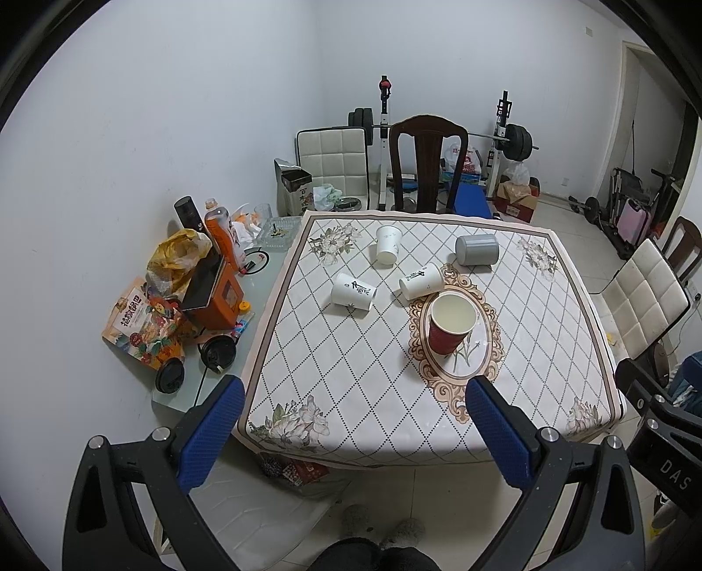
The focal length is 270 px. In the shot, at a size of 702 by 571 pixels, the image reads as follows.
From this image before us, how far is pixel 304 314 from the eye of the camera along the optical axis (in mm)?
602

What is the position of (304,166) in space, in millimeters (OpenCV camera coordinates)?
(-281, -754, 1410)

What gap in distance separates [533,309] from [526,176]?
1.885 meters

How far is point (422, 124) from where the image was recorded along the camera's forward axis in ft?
3.593

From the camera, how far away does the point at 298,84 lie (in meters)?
1.174

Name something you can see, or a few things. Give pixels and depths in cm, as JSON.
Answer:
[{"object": "grey cup", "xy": [477, 249], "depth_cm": 61.1}, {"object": "table", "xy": [307, 395], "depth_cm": 47.9}, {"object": "bottle", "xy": [222, 235], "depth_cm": 61.7}, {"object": "red paper cup", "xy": [451, 324], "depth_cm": 43.9}]

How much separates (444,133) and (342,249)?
91.7 centimetres

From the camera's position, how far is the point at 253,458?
2.024 ft

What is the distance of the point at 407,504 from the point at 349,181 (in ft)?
5.338

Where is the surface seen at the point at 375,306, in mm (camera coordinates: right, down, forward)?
(51, 19, 604)

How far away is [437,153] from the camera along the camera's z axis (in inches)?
46.48

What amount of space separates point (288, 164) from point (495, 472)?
1707 mm

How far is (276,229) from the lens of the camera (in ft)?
2.571

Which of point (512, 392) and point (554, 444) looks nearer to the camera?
point (554, 444)

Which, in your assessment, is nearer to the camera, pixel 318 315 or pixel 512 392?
pixel 512 392

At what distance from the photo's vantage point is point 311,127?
154.9 centimetres

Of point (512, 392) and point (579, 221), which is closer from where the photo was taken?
point (512, 392)

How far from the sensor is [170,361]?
1.499 feet
